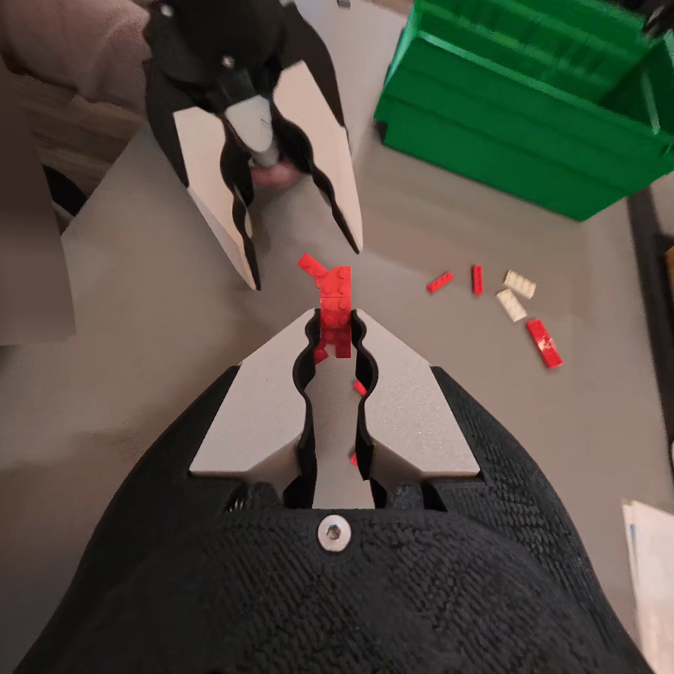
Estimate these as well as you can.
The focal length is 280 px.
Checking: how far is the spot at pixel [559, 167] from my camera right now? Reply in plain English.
From the lens, the spot at pixel [559, 167] is about 29.6 cm away.

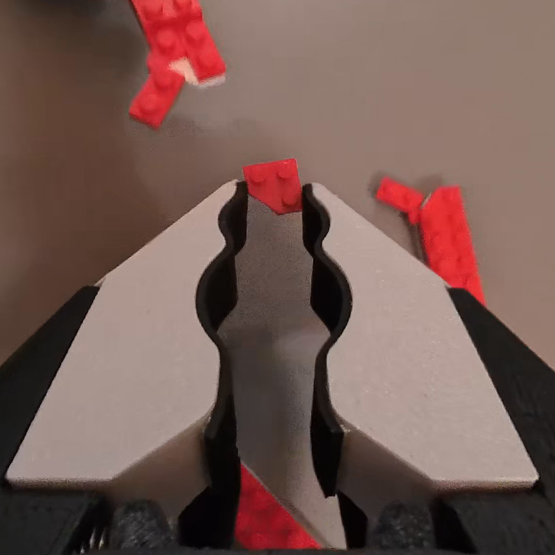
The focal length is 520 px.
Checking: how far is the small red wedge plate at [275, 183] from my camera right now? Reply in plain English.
From the lens, the small red wedge plate at [275, 183] is about 14.6 cm away.

